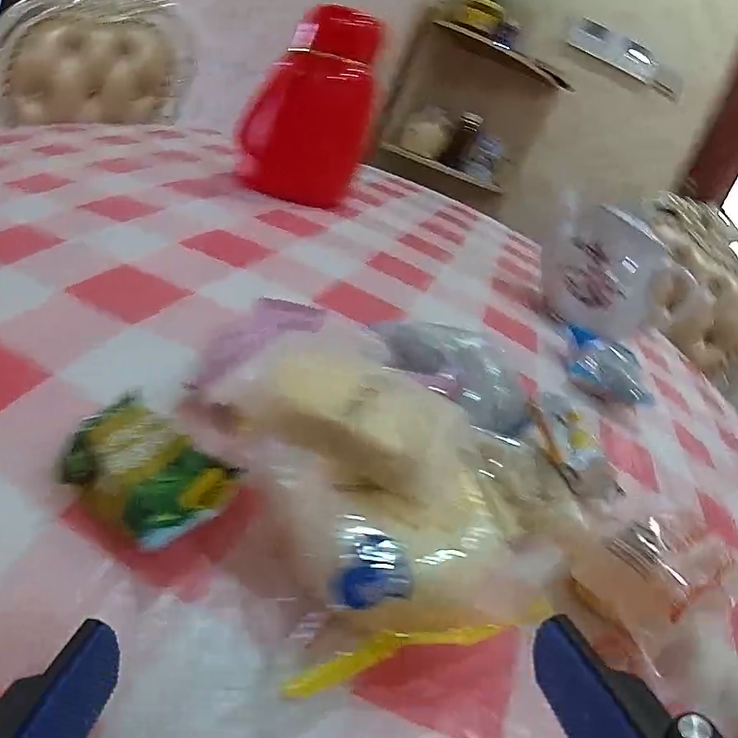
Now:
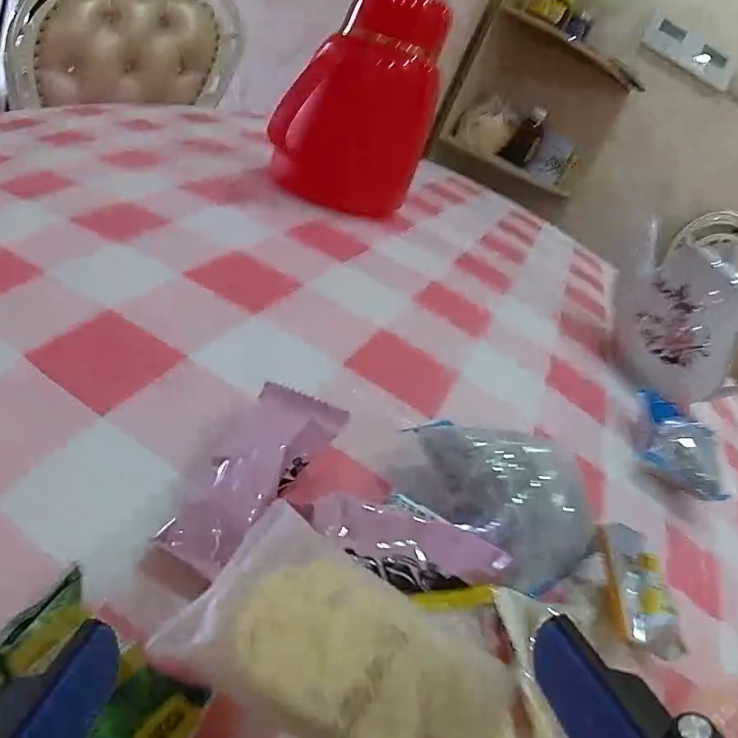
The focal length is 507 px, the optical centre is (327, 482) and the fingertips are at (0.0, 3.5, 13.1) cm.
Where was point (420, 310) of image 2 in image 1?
[372, 271]
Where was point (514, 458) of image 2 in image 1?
[453, 342]
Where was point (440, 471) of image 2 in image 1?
[396, 354]
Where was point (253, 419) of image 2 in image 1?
[252, 315]
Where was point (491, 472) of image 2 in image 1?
[434, 350]
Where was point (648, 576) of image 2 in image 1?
[576, 425]
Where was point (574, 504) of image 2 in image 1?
[510, 386]
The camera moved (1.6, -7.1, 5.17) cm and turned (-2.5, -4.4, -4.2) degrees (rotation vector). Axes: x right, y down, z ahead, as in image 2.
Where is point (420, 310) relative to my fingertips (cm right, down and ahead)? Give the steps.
Same point in image 1: (372, 271)
Lens distortion: too large to triangulate
Estimated depth ≈ 33.7 cm
Right of the camera ≈ 6.5 cm
Down from the camera ≈ -12.1 cm
Offset = (right, down, depth) − fingertips = (6.5, -12.1, 33.7) − (0.0, 3.5, 13.1) = (6.5, -15.6, 20.6) cm
Between the fingers? no
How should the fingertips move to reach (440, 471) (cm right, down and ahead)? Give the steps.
Same point in image 1: (396, 354)
Lens distortion: small
Corrected for the turn = (396, 354) rotated by (2.5, 4.4, 4.2) degrees = (448, 335)
Disparity in y = 335 − 471 = -136 px
Pixels from centre = 335 − 482 = -147 px
Depth = (focal length × move down − pixels from centre × move ahead) ÷ disparity = (507 × (-7.1) − (-147) × 5.17) ÷ (-136) = (-3599.7 − (-759.99)) ÷ (-136) = -2839.71 ÷ (-136) = 20.9 cm
Right of the camera = (x − centre x) × depth ÷ focal length = (440 − 327) × 20.9 ÷ 507 = 4.7 cm
Down from the camera = (y − centre y) × depth ÷ focal length = (471 − 482) × 20.9 ÷ 507 = -0.5 cm
Offset = (right, down, depth) − fingertips = (4.7, -0.5, 20.9) − (0.0, 3.5, 13.1) = (4.7, -4.0, 7.8) cm
Between the fingers? no
